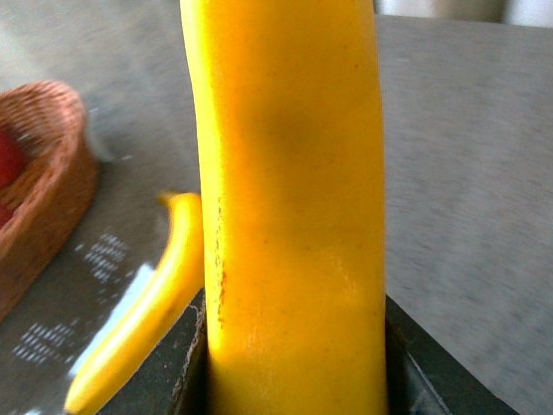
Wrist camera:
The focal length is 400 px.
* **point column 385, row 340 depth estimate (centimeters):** 8.3
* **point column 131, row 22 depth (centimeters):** 61.5
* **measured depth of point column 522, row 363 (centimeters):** 23.5
